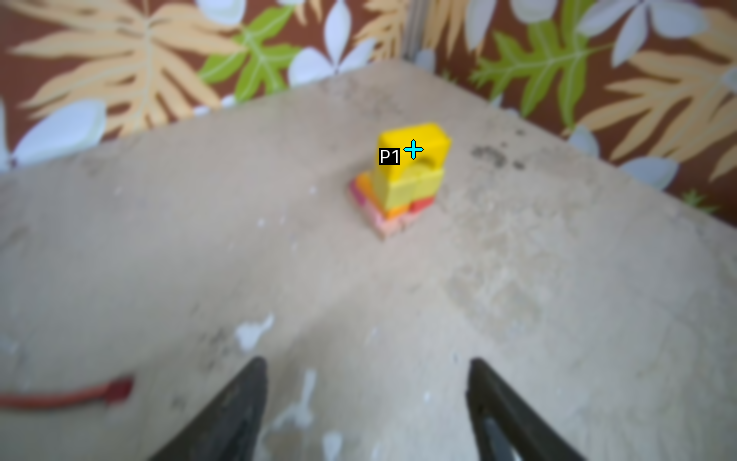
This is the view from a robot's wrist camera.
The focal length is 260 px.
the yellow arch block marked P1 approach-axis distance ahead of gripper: 15 centimeters
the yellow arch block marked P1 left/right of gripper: right
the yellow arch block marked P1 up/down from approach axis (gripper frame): up 5 centimeters
